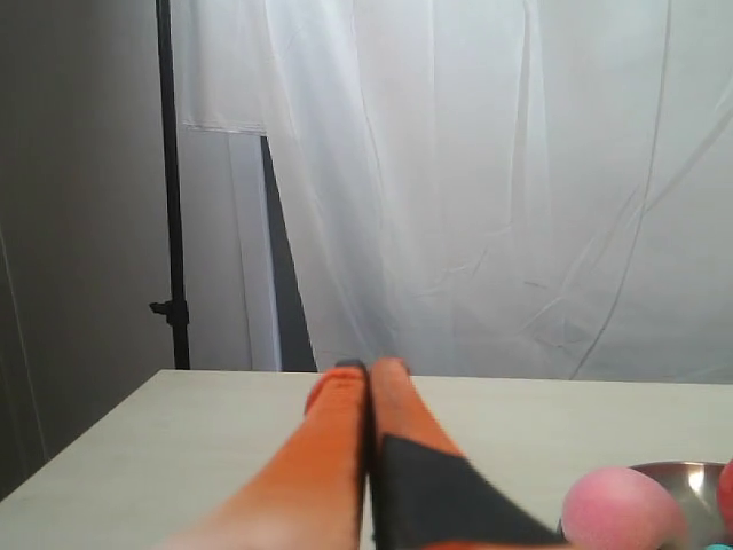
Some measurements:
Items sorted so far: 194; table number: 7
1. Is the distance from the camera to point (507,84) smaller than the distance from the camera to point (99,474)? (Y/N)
N.
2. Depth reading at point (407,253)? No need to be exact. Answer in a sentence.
It's about 0.84 m away.
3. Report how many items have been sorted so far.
194 items
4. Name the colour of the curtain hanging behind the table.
The curtain is white.
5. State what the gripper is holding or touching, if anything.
The gripper seems to have a red object at its fingertips, though it's unclear whether it is gripping it.
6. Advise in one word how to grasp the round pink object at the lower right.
Gently
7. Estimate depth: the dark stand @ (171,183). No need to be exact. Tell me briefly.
About 0.83 m.
